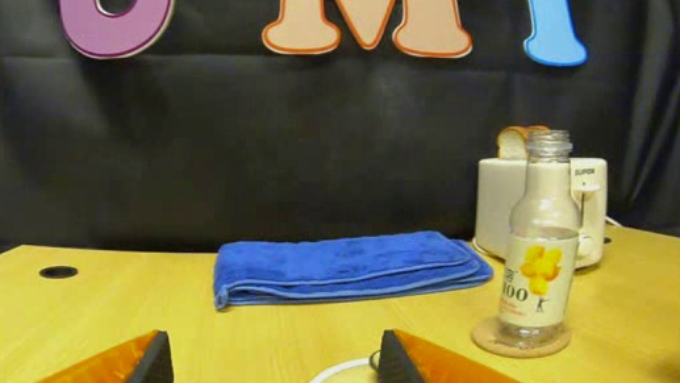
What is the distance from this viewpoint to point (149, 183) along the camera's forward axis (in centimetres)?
59.7

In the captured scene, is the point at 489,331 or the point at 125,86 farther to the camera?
the point at 125,86

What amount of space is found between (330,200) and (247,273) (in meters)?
0.218

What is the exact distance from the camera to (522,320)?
301 mm

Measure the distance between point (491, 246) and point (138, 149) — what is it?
1.855 feet

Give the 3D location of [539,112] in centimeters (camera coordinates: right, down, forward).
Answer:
(36.9, -15.2, 69.6)

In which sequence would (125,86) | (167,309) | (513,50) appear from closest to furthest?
(167,309)
(125,86)
(513,50)

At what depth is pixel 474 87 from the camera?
66.6cm

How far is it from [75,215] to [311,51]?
1.570ft

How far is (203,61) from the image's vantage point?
576mm

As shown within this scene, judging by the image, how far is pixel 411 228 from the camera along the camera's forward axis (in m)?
0.691

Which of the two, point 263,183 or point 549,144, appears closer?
point 549,144

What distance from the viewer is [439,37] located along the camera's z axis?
638 millimetres

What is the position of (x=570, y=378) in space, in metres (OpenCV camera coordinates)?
(0.175, 0.158, 0.250)

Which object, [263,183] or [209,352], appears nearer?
[209,352]

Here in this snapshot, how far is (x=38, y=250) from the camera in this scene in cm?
55.1

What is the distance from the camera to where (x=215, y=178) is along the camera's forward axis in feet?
2.019

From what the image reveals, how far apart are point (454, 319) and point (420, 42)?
0.475m

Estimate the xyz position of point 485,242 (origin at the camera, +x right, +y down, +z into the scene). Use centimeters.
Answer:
(23.2, 9.4, 63.6)

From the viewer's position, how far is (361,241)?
63.2 centimetres

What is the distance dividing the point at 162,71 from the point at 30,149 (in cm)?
26.7

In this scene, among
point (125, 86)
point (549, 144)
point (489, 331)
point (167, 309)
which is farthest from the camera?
point (125, 86)

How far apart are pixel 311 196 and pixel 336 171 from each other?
0.058 m
